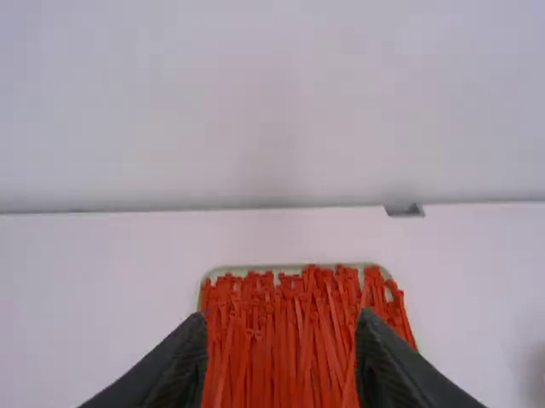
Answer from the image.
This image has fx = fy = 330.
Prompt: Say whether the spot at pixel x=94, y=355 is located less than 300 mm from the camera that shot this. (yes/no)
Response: No

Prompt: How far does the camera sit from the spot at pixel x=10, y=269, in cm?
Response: Approximately 46.6 cm.

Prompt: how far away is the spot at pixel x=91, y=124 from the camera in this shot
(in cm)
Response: The camera is 47.8 cm from the spot at pixel x=91, y=124.

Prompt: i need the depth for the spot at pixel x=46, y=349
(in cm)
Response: Depth: 38.2 cm.

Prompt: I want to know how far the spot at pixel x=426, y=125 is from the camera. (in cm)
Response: The spot at pixel x=426, y=125 sits about 51.2 cm away.

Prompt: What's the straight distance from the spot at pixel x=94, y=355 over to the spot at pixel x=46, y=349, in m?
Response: approx 0.058 m

